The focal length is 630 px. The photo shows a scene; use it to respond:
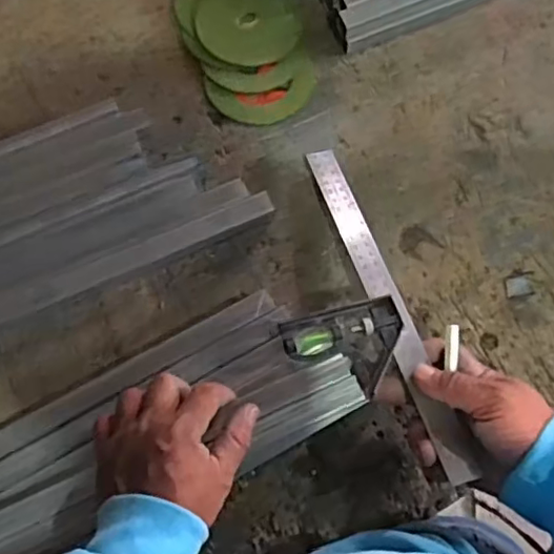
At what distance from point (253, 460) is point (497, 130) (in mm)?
369

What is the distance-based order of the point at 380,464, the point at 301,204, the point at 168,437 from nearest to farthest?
the point at 168,437, the point at 380,464, the point at 301,204

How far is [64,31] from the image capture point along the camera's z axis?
627 mm

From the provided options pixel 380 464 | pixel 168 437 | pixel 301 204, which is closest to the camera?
pixel 168 437

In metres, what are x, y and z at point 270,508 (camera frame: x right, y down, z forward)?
(-0.005, 0.184, 0.506)

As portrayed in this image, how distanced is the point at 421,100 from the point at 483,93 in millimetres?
60

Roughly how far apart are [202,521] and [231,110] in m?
0.364

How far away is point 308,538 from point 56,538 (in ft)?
0.621

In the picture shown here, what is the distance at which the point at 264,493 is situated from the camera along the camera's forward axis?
509 mm

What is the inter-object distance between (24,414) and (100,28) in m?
0.374

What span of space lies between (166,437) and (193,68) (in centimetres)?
35.9

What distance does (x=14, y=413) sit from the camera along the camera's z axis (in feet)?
1.743

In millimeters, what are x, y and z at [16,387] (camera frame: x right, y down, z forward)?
(-219, 93, 536)

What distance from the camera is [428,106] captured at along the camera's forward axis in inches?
23.40

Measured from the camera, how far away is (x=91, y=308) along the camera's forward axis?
0.554 m

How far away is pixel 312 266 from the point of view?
1.837 feet

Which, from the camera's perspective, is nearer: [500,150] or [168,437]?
[168,437]

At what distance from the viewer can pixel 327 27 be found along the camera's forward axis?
2.032ft

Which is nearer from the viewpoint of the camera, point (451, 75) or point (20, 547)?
point (20, 547)

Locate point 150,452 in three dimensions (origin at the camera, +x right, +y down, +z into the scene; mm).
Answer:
(-85, 119, 430)

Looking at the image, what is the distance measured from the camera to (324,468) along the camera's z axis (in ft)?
1.687

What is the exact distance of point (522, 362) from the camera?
0.530m

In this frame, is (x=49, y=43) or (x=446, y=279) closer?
(x=446, y=279)
